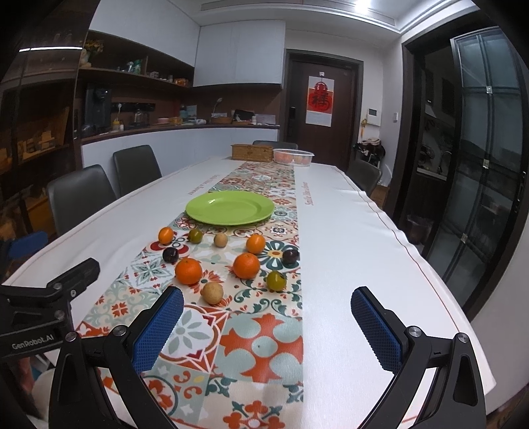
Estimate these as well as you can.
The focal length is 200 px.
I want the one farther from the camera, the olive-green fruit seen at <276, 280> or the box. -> The box is deeper.
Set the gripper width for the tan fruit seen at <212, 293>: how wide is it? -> I'd put it at 1.1 inches.
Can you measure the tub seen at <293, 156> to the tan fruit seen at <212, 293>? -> roughly 42.5 inches
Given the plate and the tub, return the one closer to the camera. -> The plate is closest.
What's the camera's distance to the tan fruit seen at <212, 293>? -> 9.4 inches.
